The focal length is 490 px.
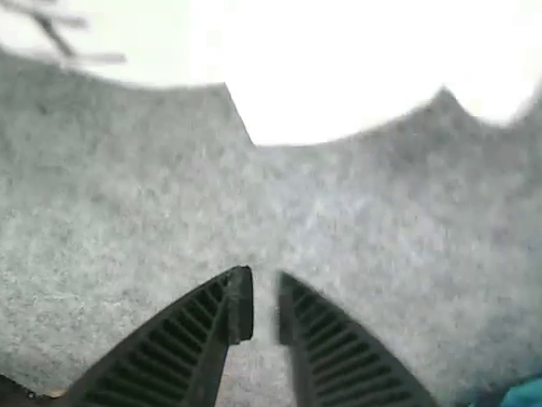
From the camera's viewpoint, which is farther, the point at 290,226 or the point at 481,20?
the point at 290,226

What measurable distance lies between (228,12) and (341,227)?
0.089m

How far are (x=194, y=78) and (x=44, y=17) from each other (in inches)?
1.94

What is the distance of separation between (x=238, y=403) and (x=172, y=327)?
16.5 centimetres

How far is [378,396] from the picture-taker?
0.280ft

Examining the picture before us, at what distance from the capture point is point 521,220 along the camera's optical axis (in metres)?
0.183

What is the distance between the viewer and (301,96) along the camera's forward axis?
0.162m

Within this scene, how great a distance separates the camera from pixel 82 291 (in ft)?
0.713

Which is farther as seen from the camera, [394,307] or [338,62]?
[394,307]

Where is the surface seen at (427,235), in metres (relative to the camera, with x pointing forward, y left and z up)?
(0.190, -0.061, -0.012)

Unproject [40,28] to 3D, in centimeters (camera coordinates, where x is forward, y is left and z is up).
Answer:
(15.6, 7.4, 5.6)

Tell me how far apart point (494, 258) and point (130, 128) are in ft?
0.485

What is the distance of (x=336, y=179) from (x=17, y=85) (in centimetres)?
11.5

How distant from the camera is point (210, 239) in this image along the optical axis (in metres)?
0.197

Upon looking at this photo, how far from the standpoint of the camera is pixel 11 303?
224 millimetres

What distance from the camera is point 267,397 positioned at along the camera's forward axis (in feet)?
0.820

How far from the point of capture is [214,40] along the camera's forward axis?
0.154 meters

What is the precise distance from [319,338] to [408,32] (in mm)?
98

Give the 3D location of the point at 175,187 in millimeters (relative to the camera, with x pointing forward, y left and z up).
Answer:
(185, 36, 6)

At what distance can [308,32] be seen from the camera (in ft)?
0.496
